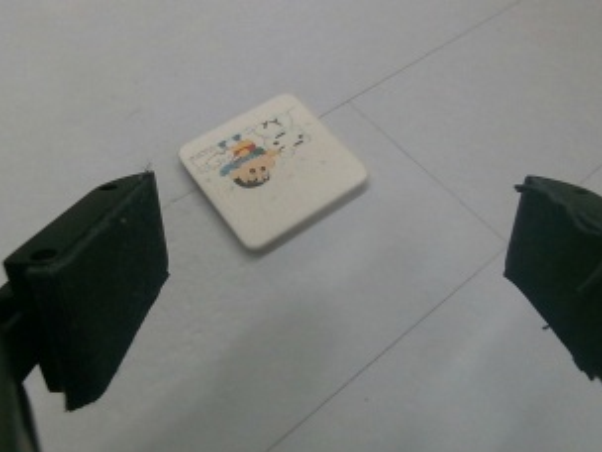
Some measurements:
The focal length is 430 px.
**Judging by the image, how wide do you think the card at (274, 169) is? Use cm.**
5.5

**Camera-to-card at (274, 169) range? Use cm.**
16.7

